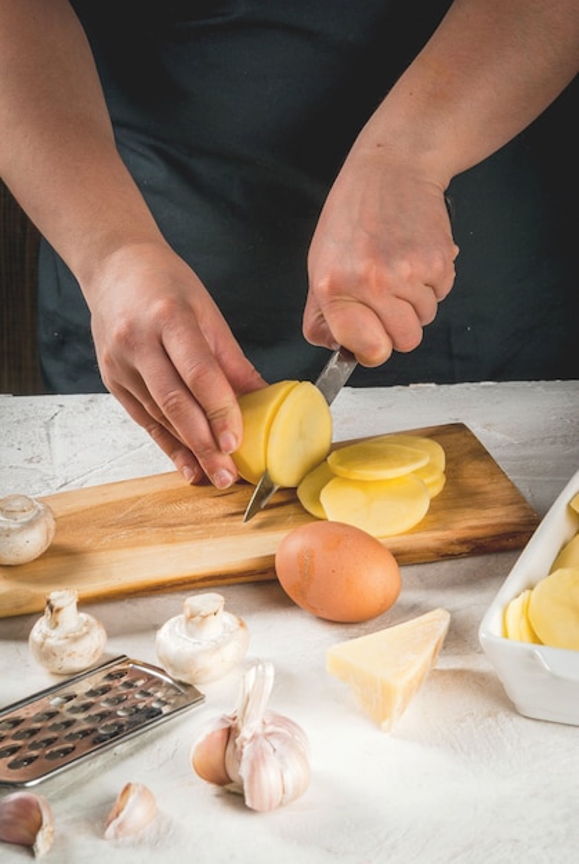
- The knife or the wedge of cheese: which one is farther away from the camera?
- The knife.
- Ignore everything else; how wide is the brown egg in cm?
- 4.4 centimeters.
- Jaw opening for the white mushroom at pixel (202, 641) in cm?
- 3.9 centimeters.
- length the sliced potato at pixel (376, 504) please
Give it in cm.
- 5.4 centimeters.
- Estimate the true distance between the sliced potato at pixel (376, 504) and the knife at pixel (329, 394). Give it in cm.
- 9.6 centimeters.
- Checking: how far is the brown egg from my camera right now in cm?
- 72.9 centimeters.
